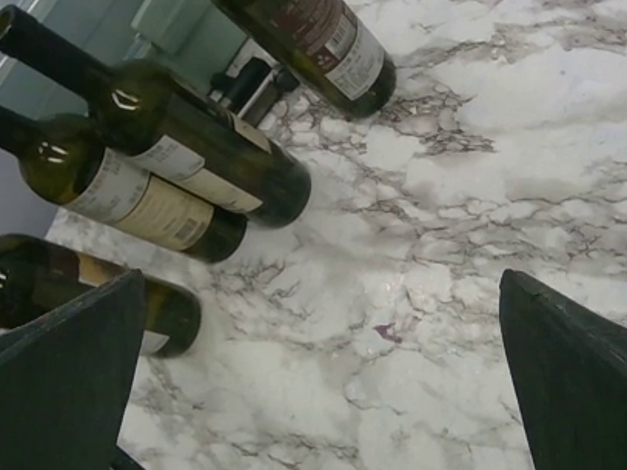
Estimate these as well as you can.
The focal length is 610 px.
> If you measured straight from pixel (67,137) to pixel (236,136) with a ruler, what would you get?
Somewhere around 12.6 cm.
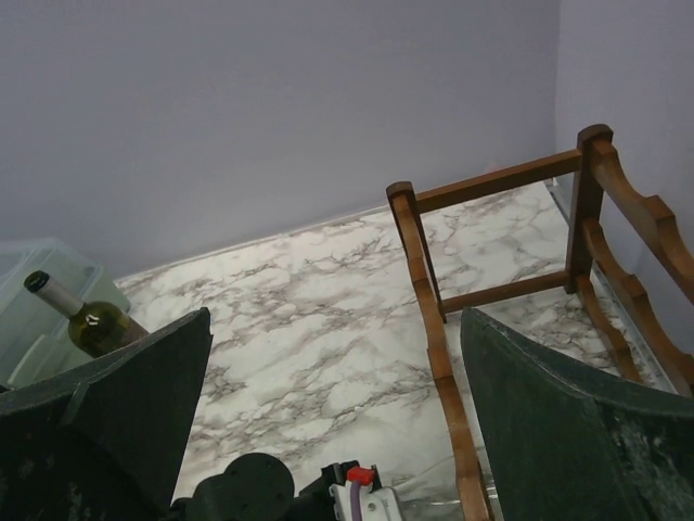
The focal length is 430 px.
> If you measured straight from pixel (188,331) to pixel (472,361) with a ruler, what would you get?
Somewhere around 8.8 cm.
